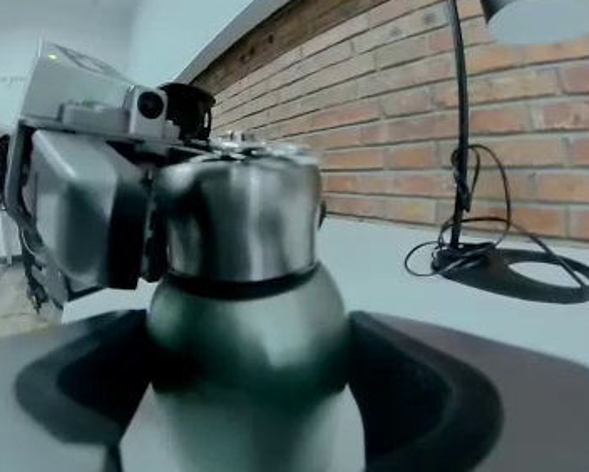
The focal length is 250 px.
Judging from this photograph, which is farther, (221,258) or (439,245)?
(439,245)

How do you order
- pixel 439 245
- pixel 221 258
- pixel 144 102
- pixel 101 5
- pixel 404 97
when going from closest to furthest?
pixel 221 258, pixel 144 102, pixel 439 245, pixel 404 97, pixel 101 5

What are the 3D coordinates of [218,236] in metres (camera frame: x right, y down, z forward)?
(-0.023, 0.001, 0.075)

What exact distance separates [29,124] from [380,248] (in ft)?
1.498

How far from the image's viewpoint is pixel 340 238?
0.504 meters

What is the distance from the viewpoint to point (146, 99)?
0.124 meters

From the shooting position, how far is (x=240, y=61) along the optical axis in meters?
0.885

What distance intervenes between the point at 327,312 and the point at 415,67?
1.930 ft

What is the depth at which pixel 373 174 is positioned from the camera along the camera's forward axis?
0.602m

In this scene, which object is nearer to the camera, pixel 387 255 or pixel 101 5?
pixel 387 255

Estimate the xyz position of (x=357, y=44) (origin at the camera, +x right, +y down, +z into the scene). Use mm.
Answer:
(181, -475, 537)

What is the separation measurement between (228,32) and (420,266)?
97.6 cm

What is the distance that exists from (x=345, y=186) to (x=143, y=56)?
2.270m

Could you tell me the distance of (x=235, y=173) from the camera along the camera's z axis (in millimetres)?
69

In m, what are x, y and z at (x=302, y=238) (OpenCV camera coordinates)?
(0.003, 0.001, 0.089)

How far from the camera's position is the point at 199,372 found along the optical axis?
0.273 ft

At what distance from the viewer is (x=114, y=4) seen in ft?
6.169

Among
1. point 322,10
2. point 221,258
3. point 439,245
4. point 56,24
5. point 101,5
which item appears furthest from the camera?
point 101,5

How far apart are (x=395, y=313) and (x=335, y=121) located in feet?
1.819

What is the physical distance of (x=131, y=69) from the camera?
6.865ft

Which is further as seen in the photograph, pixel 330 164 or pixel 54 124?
pixel 330 164

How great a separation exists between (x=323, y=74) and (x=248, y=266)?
0.728 m

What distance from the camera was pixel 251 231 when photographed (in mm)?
77
